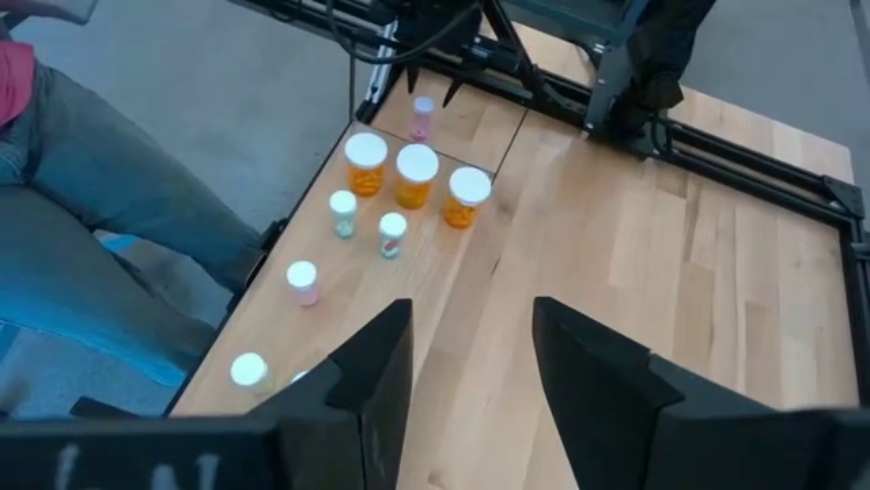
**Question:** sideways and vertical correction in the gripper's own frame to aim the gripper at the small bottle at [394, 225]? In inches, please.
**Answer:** Move the gripper 2.1in left and 3.3in down.

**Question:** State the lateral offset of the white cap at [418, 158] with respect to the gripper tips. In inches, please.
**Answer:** Estimate: 1.3in left.

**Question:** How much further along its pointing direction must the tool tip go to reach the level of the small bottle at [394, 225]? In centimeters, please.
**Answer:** Something like 32.7cm.

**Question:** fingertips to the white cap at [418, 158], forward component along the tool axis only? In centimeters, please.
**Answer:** 38.2cm along the approach axis.

